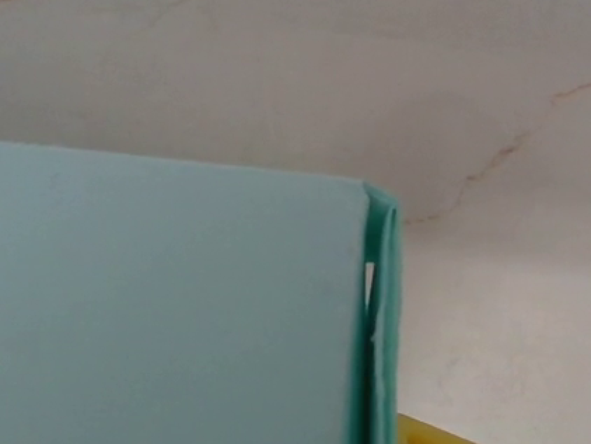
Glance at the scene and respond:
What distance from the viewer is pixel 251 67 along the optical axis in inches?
5.52

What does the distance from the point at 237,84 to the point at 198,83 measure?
0.010m

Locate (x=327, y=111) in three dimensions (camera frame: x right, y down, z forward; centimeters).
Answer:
(0.8, -2.8, 13.8)

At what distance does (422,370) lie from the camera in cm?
14.1

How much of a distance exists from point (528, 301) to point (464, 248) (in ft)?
0.071

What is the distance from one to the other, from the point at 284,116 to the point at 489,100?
0.051 metres

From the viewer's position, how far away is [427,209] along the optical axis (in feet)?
0.448

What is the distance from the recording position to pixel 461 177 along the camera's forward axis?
0.134 meters

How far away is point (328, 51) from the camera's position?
137 mm

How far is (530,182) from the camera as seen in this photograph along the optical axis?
13.2cm

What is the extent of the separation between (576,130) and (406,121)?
0.136 ft

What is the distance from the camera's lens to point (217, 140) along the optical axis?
5.65 inches

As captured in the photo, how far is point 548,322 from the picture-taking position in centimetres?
13.4

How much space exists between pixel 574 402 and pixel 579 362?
11 millimetres

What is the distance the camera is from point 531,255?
134mm

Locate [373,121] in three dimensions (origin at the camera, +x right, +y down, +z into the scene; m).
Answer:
(0.020, -0.025, 0.137)

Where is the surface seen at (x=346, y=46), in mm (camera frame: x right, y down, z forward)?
(13, -43, 136)

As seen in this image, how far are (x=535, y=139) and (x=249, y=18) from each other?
0.076 m
